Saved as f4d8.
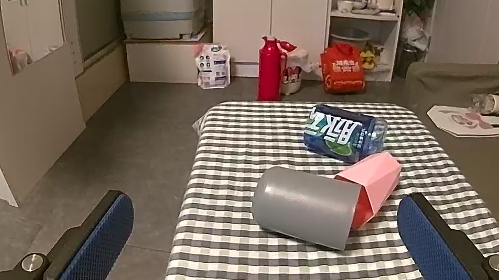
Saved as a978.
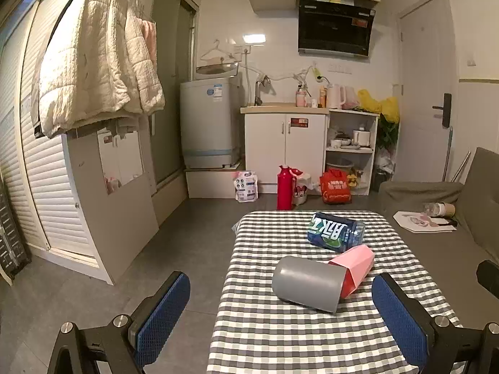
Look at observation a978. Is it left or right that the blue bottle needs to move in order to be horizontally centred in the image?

left

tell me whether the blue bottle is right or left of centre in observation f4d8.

right

